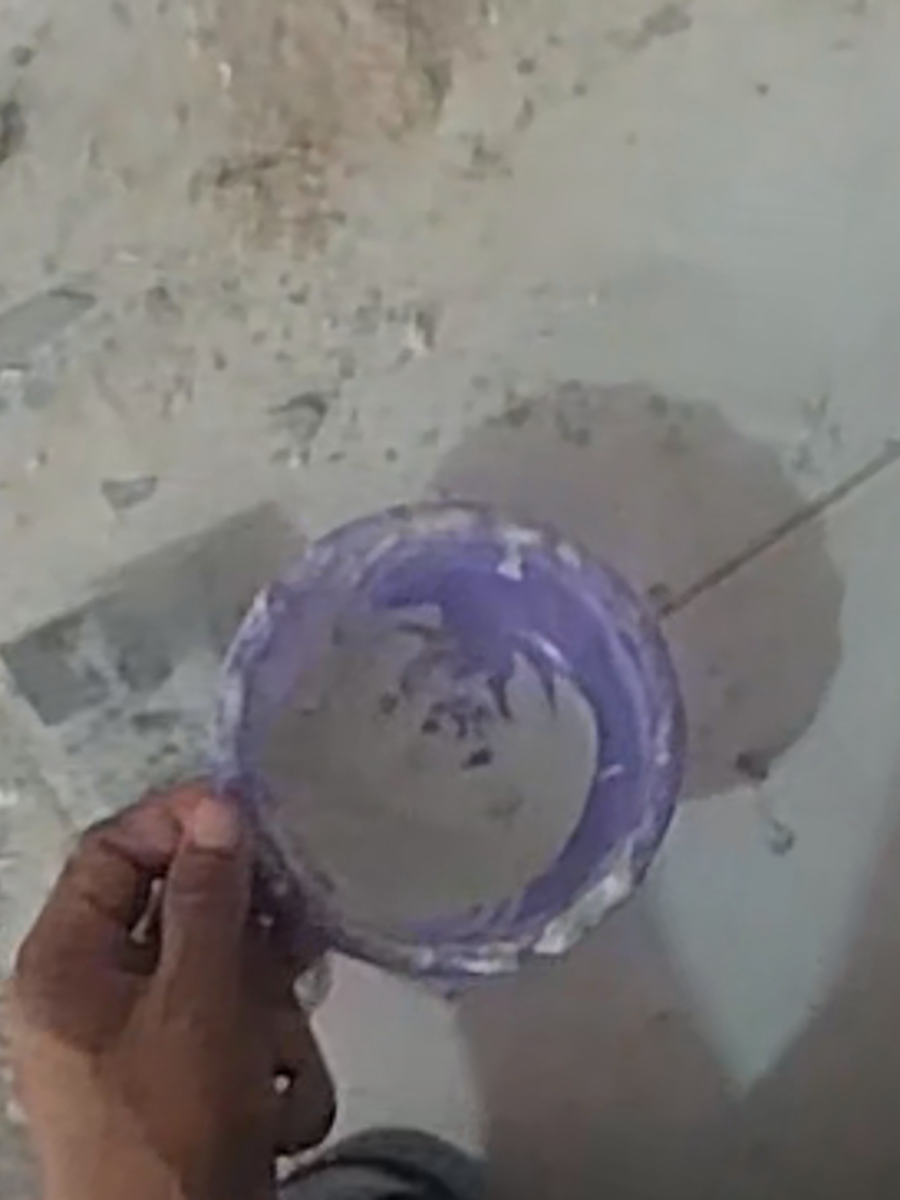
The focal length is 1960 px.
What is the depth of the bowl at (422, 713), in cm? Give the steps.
Opposite edges: (449, 500), (449, 983)
Physical span ≈ 14.0 cm
Span in the image = 983 - 500 = 483 px
Depth = focal length · physical span / span in the image = 1960 · 14.0 / 483 = 56.8 cm
